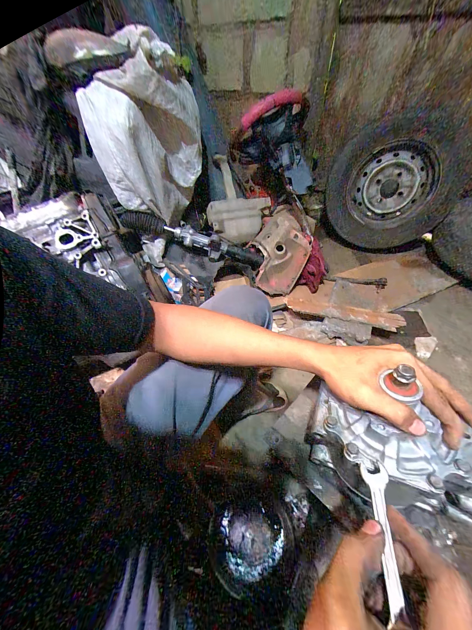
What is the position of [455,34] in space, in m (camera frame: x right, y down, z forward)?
(0.581, -0.742, 0.593)

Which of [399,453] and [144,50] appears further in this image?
[144,50]

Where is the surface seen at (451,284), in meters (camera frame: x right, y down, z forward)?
(0.912, -0.128, 0.948)

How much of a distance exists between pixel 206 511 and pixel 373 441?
1.908 ft

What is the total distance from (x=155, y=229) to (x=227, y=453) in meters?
0.89

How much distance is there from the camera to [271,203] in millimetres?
1073

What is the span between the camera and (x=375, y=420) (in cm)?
22.6

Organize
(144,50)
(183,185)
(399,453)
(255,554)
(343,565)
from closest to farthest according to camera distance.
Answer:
(343,565)
(399,453)
(255,554)
(144,50)
(183,185)

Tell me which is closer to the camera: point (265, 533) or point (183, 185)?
point (265, 533)

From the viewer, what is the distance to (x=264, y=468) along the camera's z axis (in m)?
0.65

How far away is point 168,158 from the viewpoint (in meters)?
0.82

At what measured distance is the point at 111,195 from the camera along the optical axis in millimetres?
846

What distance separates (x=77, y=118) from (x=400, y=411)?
1.06 metres

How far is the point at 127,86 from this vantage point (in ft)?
2.08

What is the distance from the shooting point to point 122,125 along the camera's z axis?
0.68m

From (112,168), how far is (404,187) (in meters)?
1.19

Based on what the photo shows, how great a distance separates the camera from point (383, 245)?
114.2 centimetres

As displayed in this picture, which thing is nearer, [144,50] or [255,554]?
[255,554]

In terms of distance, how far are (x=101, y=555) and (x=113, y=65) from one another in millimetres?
1088

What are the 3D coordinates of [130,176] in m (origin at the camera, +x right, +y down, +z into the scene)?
(-0.367, -0.482, 0.783)

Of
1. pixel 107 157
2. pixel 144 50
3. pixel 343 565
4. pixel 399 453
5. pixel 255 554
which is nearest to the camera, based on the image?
pixel 343 565

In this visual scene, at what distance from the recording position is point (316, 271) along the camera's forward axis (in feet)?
3.21

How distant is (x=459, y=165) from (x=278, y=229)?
2.334ft
